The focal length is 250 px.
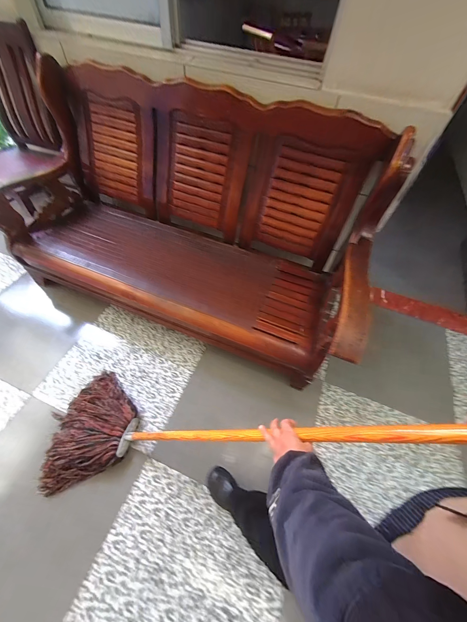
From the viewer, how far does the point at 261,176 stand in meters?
1.12

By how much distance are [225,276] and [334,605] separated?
3.498 feet

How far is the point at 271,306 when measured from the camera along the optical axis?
110.3cm

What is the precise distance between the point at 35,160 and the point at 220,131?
1.22m

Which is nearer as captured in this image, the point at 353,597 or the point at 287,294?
the point at 353,597

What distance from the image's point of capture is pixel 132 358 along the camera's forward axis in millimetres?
1188

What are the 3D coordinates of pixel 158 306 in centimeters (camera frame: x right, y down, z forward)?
(-33.0, -1.7, 107.0)

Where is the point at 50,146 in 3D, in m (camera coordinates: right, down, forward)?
(-1.003, -0.895, 1.328)

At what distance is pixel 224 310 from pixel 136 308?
1.393 feet

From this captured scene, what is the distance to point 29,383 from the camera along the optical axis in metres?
1.26

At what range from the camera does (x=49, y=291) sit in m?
1.43

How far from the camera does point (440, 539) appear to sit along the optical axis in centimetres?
36.2

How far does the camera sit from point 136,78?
3.279 ft

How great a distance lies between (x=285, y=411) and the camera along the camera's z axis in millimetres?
1124

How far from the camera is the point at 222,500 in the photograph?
92.2 cm

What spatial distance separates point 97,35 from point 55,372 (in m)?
1.51

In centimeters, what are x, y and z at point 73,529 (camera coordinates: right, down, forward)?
(-56.3, 76.5, 85.4)

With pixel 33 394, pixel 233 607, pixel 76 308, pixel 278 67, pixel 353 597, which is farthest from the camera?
pixel 76 308

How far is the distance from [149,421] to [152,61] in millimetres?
1533

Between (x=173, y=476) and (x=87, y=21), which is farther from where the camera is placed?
(x=87, y=21)

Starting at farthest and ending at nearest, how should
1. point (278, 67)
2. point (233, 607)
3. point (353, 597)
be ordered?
point (278, 67), point (233, 607), point (353, 597)

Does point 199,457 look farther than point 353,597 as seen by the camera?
Yes

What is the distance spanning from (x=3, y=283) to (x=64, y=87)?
1019 mm
